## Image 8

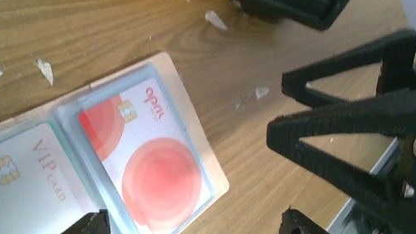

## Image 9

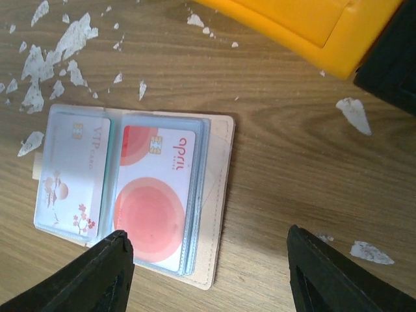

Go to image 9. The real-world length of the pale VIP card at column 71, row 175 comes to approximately 3.4 inches.
